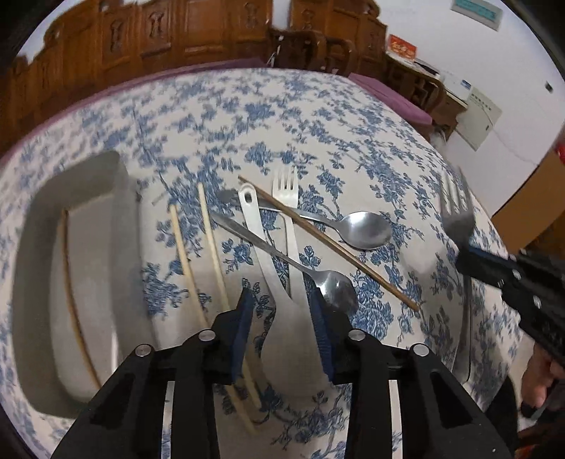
[request] Which has the larger distance to the camera, the spot at column 454, row 229 or the white plastic fork at column 287, row 187?
[reply] white plastic fork at column 287, row 187
[request] Less than 20 inches from the camera: is that where the spot at column 167, row 206 is?
[reply] yes
[request] distance from camera to the white plastic spoon at column 288, row 339 in inches? Just the number.
[reply] 5.4
[request] The spot at column 301, row 337 and the brown chopstick at column 332, row 247: which one is nearer to the camera?
[reply] spot at column 301, row 337
[request] Checking: how far is the white plastic fork at column 287, row 187 from the spot at column 125, row 354 in inches? Just the number.
[reply] 7.7
[request] How far from the camera would you say the spot at column 352, row 143 is in inches? Just the number.
[reply] 11.2
[request] What depth does the camera see the spot at column 125, row 354 at in inches? Just the number.
[reply] 3.0
[request] Which is the far one, the spot at column 257, row 292 or the spot at column 358, row 185?
[reply] spot at column 358, row 185
